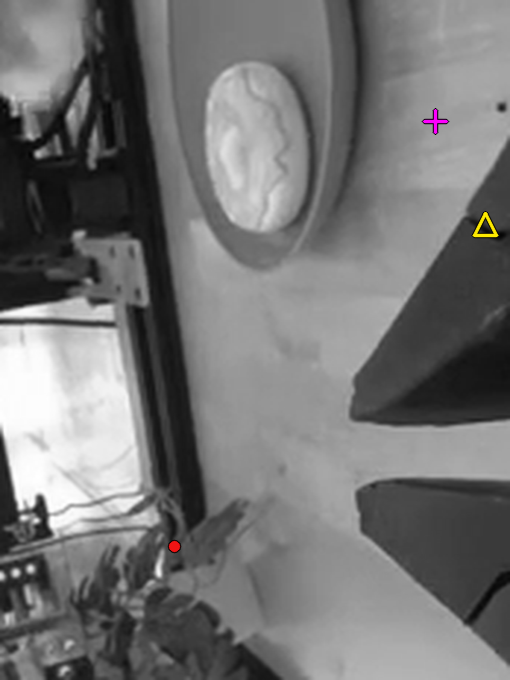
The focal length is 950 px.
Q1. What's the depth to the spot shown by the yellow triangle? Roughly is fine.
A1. 0.08 m

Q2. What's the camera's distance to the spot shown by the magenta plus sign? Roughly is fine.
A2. 0.41 m

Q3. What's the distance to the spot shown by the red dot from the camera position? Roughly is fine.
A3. 0.68 m

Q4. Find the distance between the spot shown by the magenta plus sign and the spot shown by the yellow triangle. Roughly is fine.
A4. 0.35 m

